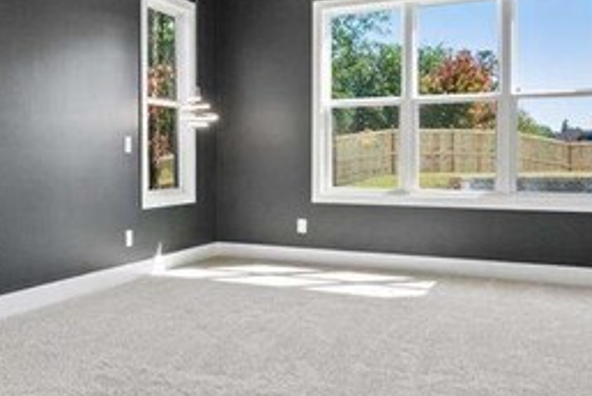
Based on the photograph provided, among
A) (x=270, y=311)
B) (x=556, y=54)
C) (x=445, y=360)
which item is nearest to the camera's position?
(x=445, y=360)

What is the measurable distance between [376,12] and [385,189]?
1.62m

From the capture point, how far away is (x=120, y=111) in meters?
5.25

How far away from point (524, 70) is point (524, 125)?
1.47 ft

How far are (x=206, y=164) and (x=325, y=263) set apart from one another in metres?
1.49

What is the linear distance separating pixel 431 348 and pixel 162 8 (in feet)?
12.5

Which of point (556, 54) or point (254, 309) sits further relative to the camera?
point (556, 54)

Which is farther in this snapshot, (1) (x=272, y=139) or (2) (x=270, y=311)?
(1) (x=272, y=139)

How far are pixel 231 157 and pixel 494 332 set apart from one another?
3.38 m

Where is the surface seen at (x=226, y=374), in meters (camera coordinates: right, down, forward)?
(-0.34, 0.81, 3.19)

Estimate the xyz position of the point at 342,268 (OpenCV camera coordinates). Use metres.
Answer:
(0.36, 0.62, 6.36)

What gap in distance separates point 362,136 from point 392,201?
66cm

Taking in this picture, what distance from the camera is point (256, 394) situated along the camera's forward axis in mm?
2932

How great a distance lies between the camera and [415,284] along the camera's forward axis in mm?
5641

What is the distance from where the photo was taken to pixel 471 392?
10.3 feet

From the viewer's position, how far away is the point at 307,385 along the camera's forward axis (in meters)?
3.09

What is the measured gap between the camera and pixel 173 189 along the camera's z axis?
20.5 feet

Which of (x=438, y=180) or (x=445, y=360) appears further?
(x=438, y=180)

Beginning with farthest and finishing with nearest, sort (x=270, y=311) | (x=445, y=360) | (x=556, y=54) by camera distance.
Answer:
(x=556, y=54) → (x=270, y=311) → (x=445, y=360)

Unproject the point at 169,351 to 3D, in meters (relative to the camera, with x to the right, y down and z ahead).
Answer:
(-0.67, 0.79, 3.50)

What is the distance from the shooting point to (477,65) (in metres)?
6.06

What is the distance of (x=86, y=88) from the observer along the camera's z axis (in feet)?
15.8

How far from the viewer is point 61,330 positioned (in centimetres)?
378
